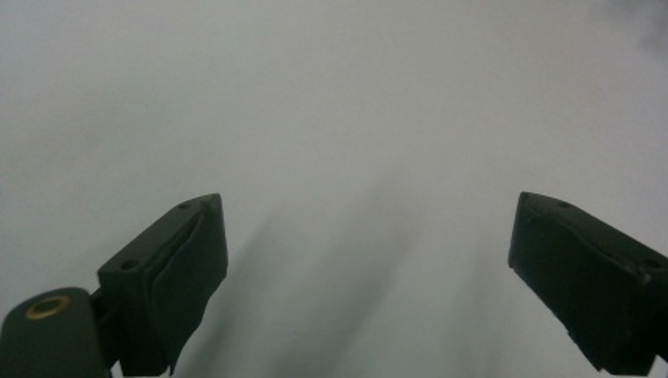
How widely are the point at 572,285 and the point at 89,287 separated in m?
0.14

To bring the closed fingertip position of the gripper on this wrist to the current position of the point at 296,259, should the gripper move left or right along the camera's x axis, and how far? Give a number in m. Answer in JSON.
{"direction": "left", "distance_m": 0.024}

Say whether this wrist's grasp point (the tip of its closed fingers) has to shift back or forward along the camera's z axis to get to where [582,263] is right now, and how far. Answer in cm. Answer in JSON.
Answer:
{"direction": "back", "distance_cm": 4.3}

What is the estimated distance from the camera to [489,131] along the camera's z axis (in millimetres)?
173

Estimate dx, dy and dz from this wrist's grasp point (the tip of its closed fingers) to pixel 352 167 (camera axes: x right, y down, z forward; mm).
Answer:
(-2, -17, 36)

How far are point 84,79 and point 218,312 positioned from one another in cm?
11.3

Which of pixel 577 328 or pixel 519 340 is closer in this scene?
pixel 577 328

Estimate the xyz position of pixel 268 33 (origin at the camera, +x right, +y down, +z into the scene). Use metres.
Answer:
(-0.033, -0.079, 0.172)

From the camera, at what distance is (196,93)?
150 mm

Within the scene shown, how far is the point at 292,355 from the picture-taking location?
11.5cm

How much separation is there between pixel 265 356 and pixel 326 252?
0.04 meters

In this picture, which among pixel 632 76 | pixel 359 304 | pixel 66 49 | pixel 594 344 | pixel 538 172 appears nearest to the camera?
pixel 594 344

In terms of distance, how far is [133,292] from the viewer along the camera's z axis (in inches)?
2.38

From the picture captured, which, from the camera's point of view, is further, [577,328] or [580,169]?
[580,169]

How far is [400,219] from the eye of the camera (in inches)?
5.65

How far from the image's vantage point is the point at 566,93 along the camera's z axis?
0.20 meters

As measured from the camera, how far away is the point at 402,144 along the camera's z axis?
0.16 metres

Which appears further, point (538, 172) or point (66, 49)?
point (538, 172)

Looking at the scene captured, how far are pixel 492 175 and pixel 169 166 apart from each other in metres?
0.14

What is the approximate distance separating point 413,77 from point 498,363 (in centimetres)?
13.5

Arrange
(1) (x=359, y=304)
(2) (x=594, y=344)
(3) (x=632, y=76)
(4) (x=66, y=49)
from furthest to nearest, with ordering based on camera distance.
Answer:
1. (3) (x=632, y=76)
2. (4) (x=66, y=49)
3. (1) (x=359, y=304)
4. (2) (x=594, y=344)

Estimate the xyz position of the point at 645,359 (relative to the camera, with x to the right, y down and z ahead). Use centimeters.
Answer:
(5.8, 3.2, 6.4)

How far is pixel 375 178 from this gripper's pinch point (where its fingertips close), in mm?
39

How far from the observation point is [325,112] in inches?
6.25

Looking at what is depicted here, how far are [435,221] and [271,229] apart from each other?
2.72 inches

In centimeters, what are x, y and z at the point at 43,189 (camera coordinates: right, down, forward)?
(-10.4, 0.0, 12.1)

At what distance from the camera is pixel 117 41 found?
153 mm
